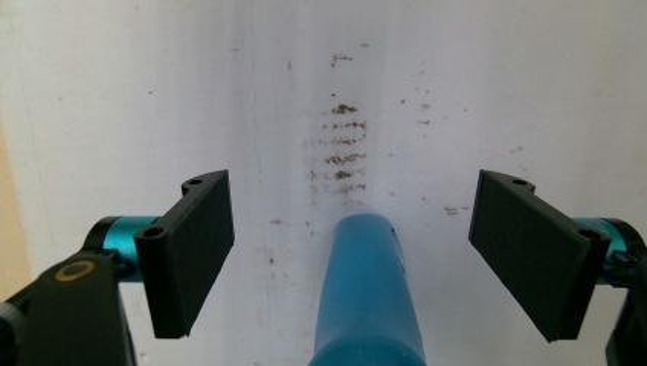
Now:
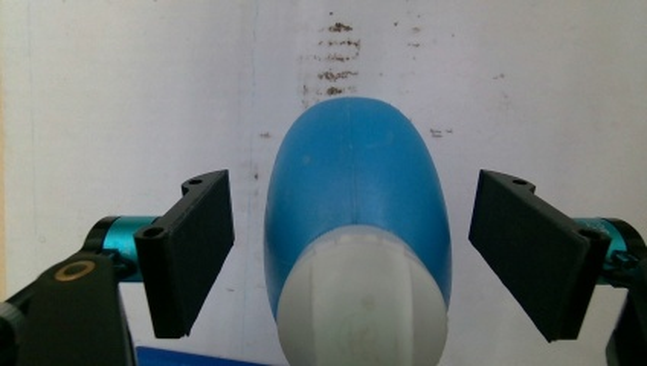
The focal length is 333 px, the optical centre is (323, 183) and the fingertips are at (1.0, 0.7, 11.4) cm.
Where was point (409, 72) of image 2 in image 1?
[420, 151]
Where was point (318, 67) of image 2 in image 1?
[324, 152]
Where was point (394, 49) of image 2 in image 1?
[403, 128]
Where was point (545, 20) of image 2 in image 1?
[566, 87]
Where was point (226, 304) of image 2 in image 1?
out of view
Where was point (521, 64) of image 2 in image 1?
[540, 135]
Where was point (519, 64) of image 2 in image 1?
[538, 135]
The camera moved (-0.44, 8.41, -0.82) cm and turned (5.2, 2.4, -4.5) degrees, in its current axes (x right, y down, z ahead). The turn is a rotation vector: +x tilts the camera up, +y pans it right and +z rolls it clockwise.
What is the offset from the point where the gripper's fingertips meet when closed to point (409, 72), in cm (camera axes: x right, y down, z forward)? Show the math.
In image 1: (420, 151)
Lens distortion: small
With the camera's turn undone = (420, 151) rotated by (-5.2, -2.4, 4.5) degrees = (406, 189)
Disparity in y = 189 - 72 = 117 px
Pixels from centre = 189 - 183 = 6 px
Depth = (focal length * move down - pixels from centre * move ahead) / disparity = (333 * 8.41 - 6 * (-0.82)) / 117 = (2800.53 - (-4.92)) / 117 = 2805.45 / 117 = 24.0 cm
Right of the camera = (x - centre x) * depth / focal length = (409 - 323) * 24.0 / 333 = 6.2 cm
Down from the camera = (y - centre y) * depth / focal length = (72 - 183) * 24.0 / 333 = -8.0 cm
From the fingertips = (right, down, depth) - fingertips = (6.2, -8.0, 24.0) - (1.0, 0.7, 11.4) = (5.2, -8.7, 12.6) cm
Would the fingertips close on that exact spot? no
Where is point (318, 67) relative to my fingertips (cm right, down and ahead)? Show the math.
In image 1: (324, 152)
Lens distortion: small
With the camera's turn undone = (324, 152) rotated by (-5.2, -2.4, 4.5) degrees = (311, 182)
Disparity in y = 182 - 67 = 115 px
Pixels from centre = 182 - 183 = -1 px
Depth = (focal length * move down - pixels from centre * move ahead) / disparity = (333 * 8.41 - (-1) * (-0.82)) / 115 = (2800.53 - 0.82) / 115 = 2799.71 / 115 = 24.3 cm
Right of the camera = (x - centre x) * depth / focal length = (318 - 323) * 24.3 / 333 = -0.4 cm
Down from the camera = (y - centre y) * depth / focal length = (67 - 183) * 24.3 / 333 = -8.5 cm
From the fingertips = (right, down, depth) - fingertips = (-0.4, -8.5, 24.3) - (1.0, 0.7, 11.4) = (-1.4, -9.2, 12.9) cm
Would the fingertips close on that exact spot? no
